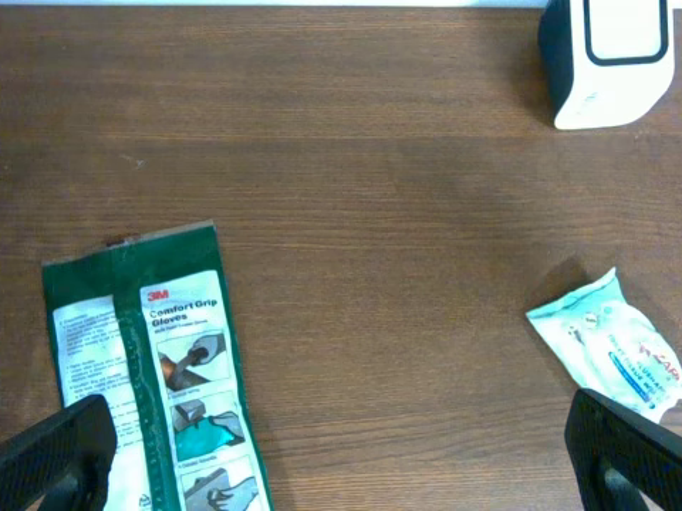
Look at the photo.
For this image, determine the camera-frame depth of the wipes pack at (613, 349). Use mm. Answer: Estimated at 354 mm.
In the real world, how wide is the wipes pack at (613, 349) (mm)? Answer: That'd be about 75 mm.
